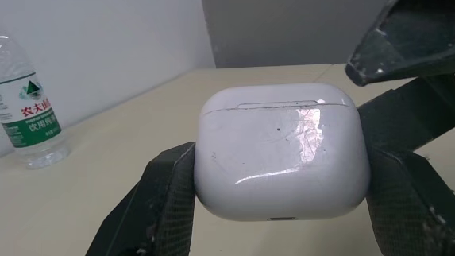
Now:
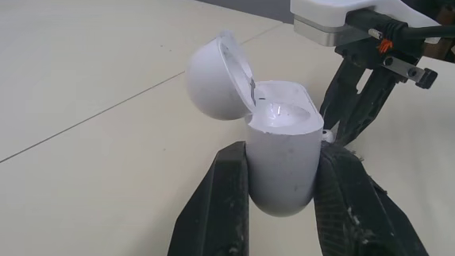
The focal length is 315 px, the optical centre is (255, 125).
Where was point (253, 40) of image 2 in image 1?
hidden
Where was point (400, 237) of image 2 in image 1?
on the gripper
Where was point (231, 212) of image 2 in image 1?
on the gripper
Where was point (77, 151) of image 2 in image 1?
hidden
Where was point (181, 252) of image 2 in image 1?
on the gripper
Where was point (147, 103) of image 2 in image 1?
hidden
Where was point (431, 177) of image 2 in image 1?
out of view
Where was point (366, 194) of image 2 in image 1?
on the gripper
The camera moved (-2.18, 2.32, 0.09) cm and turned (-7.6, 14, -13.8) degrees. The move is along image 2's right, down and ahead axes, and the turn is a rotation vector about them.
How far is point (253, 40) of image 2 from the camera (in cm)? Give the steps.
Match in image 1: hidden, so can't triangulate
Depth ≈ 50.8 cm
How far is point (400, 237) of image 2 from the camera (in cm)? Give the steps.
Match in image 1: it moves with the camera, so can't triangulate
Depth ≈ 6.1 cm
